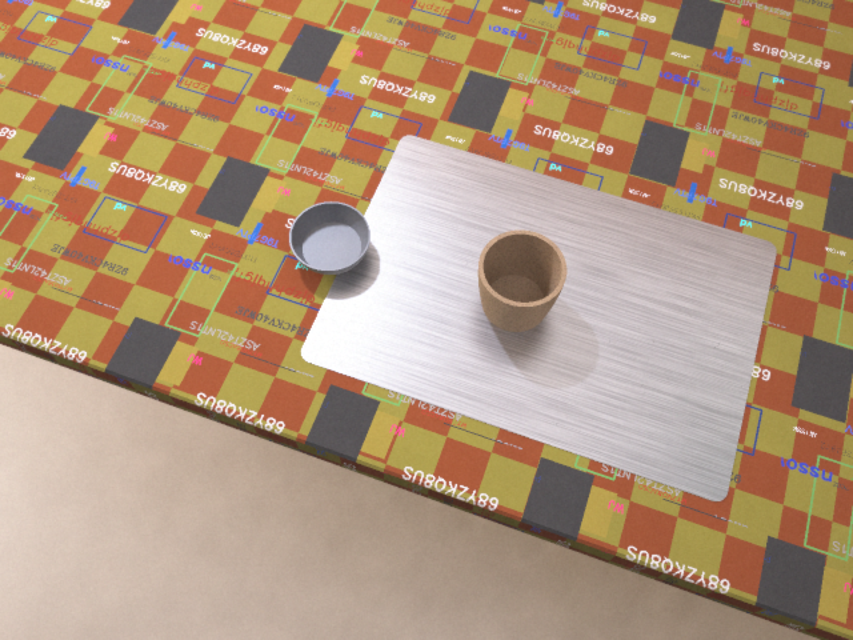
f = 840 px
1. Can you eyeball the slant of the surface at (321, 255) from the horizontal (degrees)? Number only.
0
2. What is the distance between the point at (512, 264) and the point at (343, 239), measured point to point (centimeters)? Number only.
13
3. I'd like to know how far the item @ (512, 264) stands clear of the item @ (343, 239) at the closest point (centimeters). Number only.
8
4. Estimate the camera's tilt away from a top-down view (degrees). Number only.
26
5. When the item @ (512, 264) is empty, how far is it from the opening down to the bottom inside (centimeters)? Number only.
5
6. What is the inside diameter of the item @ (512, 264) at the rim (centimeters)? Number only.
5
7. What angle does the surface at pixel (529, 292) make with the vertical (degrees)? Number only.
90
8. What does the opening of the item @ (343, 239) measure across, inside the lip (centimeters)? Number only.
6
